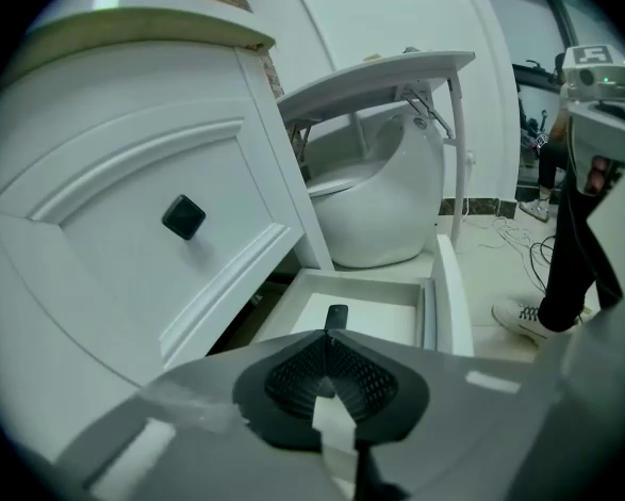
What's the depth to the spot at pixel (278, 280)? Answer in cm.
41.0 centimeters.

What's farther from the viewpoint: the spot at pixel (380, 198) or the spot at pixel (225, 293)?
The spot at pixel (380, 198).

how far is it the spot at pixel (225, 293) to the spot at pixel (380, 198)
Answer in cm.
50.8 centimeters.

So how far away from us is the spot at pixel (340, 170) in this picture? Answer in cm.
57.8 centimeters.

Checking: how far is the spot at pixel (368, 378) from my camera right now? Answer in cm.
6.9 centimeters.

